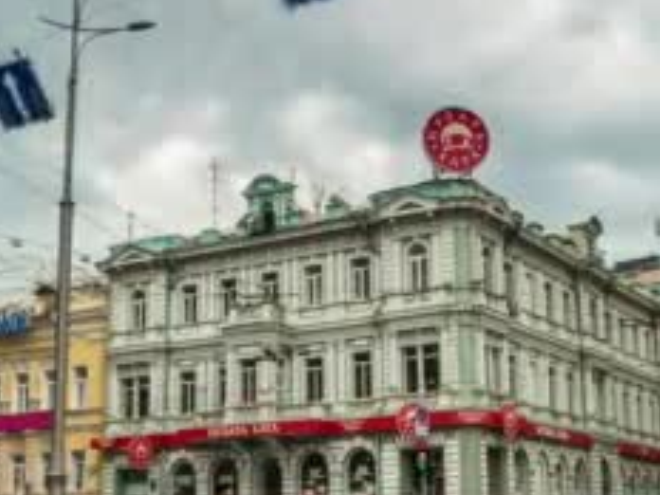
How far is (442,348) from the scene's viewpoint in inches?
1601

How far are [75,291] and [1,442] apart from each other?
274 inches

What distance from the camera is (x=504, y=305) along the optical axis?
142 feet

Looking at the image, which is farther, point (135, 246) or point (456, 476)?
point (135, 246)

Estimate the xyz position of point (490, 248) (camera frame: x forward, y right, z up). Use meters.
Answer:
(43.03, 5.76, -0.05)

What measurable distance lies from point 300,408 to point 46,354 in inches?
475

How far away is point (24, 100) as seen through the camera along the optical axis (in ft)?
61.5

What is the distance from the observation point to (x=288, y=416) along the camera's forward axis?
43.3 meters

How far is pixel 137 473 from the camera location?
46.7 metres

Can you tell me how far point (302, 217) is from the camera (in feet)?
153

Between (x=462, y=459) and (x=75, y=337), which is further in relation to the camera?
(x=75, y=337)

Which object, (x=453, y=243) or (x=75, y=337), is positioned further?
(x=75, y=337)

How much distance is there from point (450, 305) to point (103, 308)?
16.2m

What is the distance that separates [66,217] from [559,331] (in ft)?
98.1

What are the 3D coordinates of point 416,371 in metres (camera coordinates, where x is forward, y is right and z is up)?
(41.49, 2.99, -4.26)

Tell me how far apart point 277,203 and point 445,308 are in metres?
9.84

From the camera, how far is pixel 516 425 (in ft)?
132

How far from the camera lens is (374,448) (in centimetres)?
4123

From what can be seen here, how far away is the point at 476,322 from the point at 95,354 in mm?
16975

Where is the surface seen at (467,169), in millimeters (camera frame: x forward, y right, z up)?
(29316, 3369, 1910)

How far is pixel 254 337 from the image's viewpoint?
4367 cm
